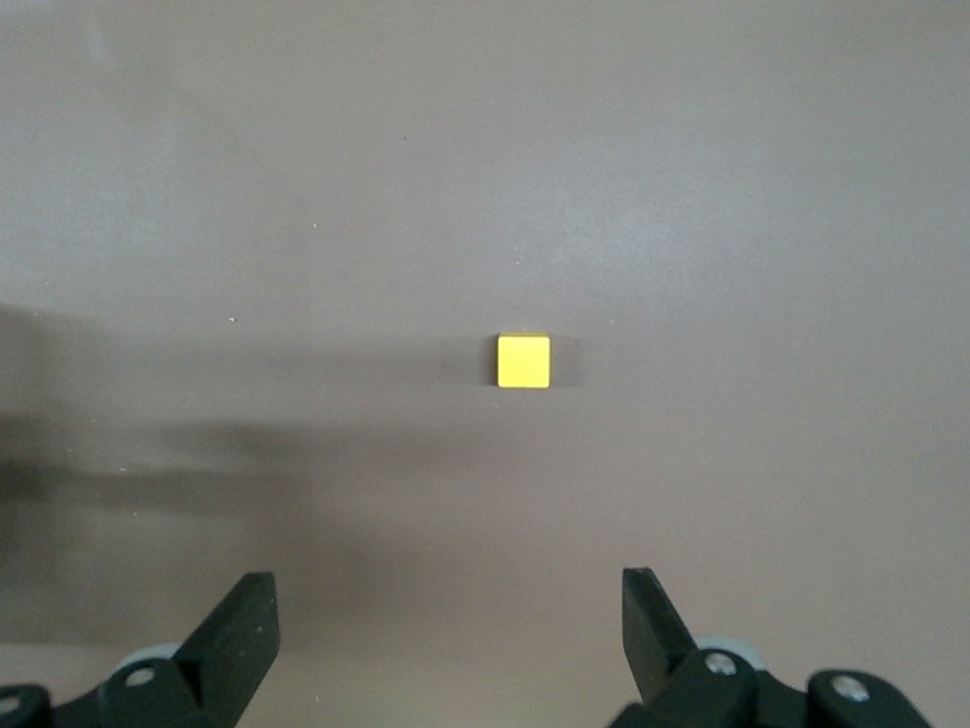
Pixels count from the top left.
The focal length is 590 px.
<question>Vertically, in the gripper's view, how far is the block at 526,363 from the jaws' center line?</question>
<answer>up by 1.5 centimetres</answer>
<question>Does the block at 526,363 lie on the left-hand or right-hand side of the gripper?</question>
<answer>right</answer>
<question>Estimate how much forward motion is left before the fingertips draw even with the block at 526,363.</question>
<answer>approximately 41.7 centimetres</answer>
